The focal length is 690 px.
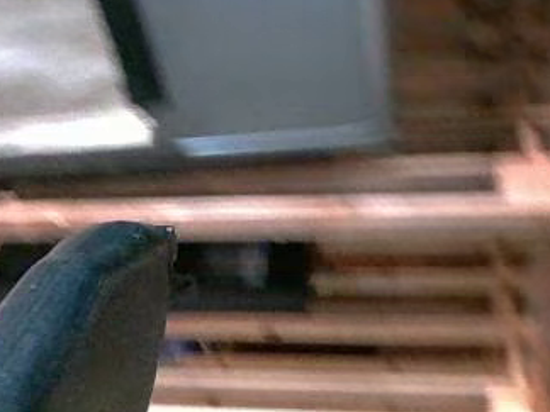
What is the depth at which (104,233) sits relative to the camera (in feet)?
0.28

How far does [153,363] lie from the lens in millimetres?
94

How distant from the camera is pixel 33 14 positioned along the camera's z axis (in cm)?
27.3

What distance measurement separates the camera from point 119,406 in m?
0.08

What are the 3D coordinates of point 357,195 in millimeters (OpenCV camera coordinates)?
(39, -5, 317)

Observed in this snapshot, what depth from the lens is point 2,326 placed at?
0.07m

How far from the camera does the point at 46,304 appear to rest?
0.238 ft

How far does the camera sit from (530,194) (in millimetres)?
300

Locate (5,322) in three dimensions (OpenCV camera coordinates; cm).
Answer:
(-2.6, 1.1, 7.1)

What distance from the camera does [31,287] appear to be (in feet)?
0.25

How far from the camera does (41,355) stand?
0.07 m

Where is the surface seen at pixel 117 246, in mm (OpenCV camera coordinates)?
(-18, 5, 84)
